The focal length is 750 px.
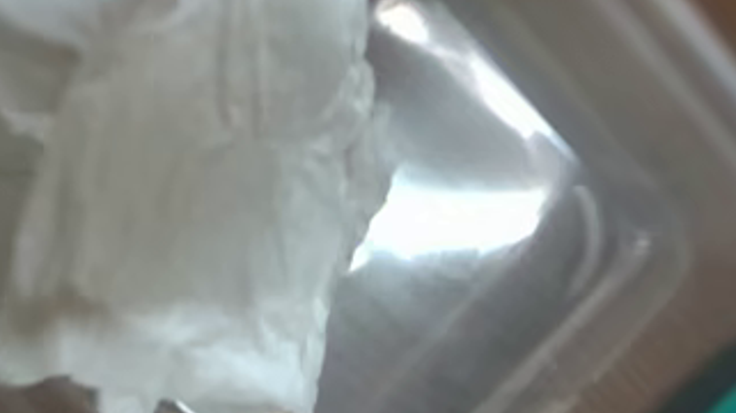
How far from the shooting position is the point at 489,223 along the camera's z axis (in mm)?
271

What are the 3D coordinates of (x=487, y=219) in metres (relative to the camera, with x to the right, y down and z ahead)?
(0.042, 0.004, 0.270)

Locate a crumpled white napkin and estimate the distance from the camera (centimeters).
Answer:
[179,173], 19.0 centimeters

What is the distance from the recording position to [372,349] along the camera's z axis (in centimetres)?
27.2

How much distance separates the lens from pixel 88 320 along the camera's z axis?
194mm

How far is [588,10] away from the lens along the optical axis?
26.1 cm

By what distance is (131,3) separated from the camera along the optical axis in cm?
19.8

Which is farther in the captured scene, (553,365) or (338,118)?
(553,365)

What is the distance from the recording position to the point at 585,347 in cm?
28.6

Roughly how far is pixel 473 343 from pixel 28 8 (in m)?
0.19

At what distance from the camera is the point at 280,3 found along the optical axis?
0.20m

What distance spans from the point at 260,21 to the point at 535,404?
0.18 meters

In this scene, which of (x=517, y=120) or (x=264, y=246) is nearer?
(x=264, y=246)

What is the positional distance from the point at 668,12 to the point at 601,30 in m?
0.03

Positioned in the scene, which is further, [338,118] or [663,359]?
[663,359]

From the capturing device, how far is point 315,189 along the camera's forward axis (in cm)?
20.6

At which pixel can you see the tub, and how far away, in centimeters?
[705, 251], 28.8 centimeters

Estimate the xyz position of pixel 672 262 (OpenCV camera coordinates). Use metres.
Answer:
(0.115, 0.021, 0.285)

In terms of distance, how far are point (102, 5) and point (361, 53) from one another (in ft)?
0.25
